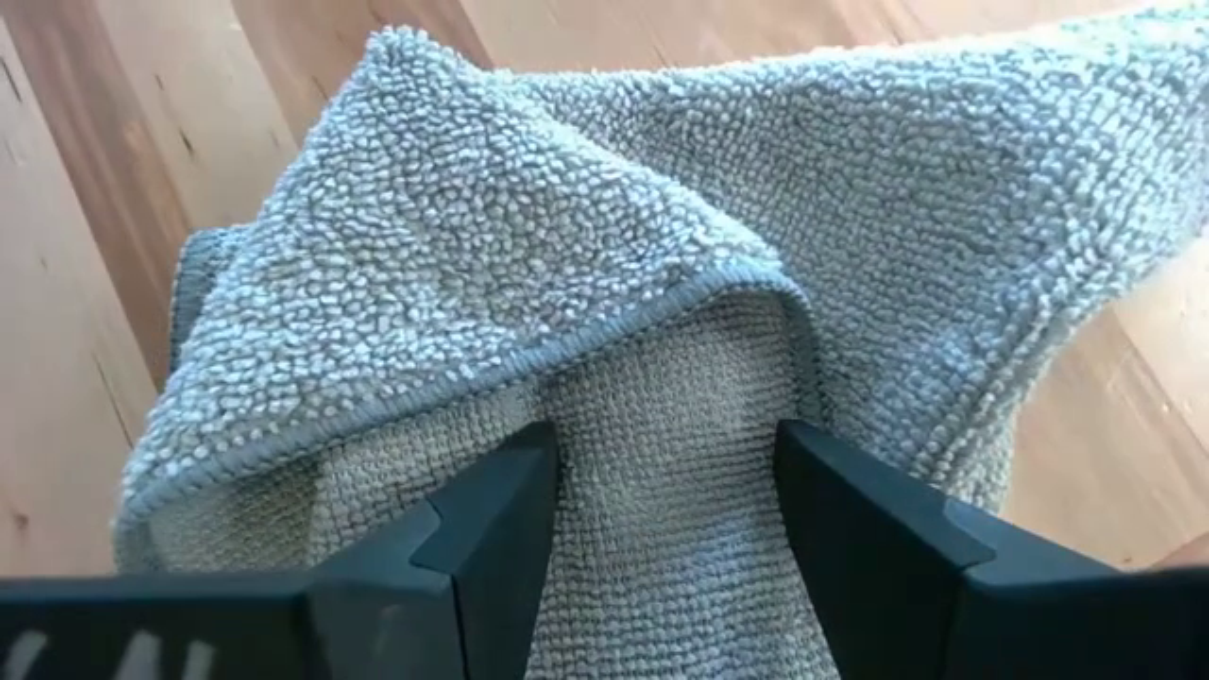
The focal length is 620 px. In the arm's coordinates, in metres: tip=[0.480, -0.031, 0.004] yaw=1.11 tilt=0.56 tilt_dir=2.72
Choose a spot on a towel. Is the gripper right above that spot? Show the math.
Towel: at (665, 257)
Spot straight below the gripper: (673, 447)
Offset right in the image ≈ -0.003 m
Offset up in the image ≈ 0.028 m
Image right, in the arm's axes = (cos(yaw), sin(yaw)) = (cos(1.11), sin(1.11)) = (0.445, 0.896)
Image up, in the arm's axes = (-sin(yaw), cos(yaw)) = (-0.896, 0.445)
Move = offset right × image right + offset up × image up = -0.003 × (0.445, 0.896) + 0.028 × (-0.896, 0.445) = (-0.026, 0.010) m
Goal = tip + move = (0.480, -0.031) + (-0.026, 0.010) = (0.454, -0.021) m
Length of the move = √((-0.026)² + 0.010²) = 0.028 m
Lined up (within 0.02 m)? 0.028 ≥ 0.02, so no
